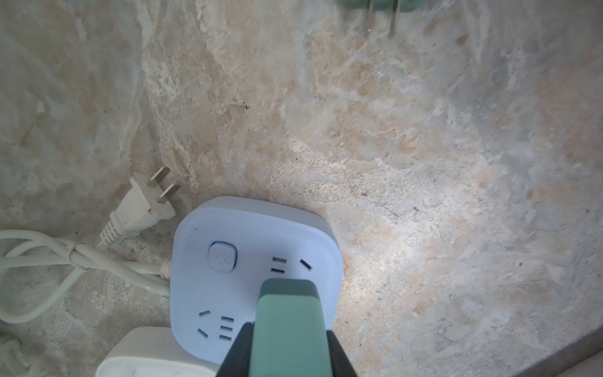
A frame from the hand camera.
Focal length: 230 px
The blue square socket located at (249, 241) — depth? Round it.
=> 0.12 m
distance from camera to point (438, 370)? Round it.
=> 0.17 m
Point (18, 159) or point (290, 370), which one's closer?
=> point (290, 370)
How far is the green plug located at (290, 343) from the blue square socket located at (249, 241)? Round it.
=> 0.06 m
How far off is the green plug located at (290, 343) from whoever took this picture? Round it.
=> 0.07 m
Distance between point (438, 370) and point (290, 370) please
Round it.
=> 0.17 m
depth from camera for point (156, 42)
Round it.
=> 0.13 m
